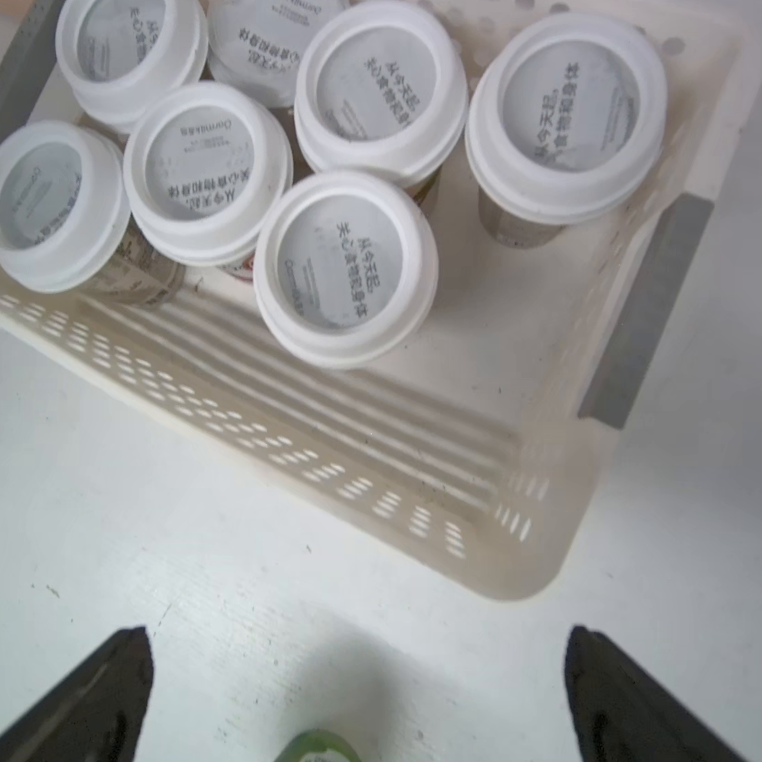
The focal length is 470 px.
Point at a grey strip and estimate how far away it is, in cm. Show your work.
Pixel: (646, 309)
Endpoints: (600, 421), (693, 195)
Size in pixels = √((693 - 600)² + (421 - 195)²) = 244 px
Physical size ≈ 7.9 cm
Depth = focal length × physical size / size in pixels = 470 × 7.9 / 244 = 15.2 cm
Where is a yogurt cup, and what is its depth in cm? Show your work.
Pixel: (568, 110)
Endpoints: (517, 34), (606, 211)
Size in pixels = √((606 - 517)² + (211 - 34)²) = 198 px
Physical size ≈ 6.9 cm
Depth = focal length × physical size / size in pixels = 470 × 6.9 / 198 = 16.4 cm
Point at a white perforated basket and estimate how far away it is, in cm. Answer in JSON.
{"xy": [452, 447], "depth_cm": 23.7}
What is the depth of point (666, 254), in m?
0.156
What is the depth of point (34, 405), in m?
0.283
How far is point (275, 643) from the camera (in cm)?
24.2
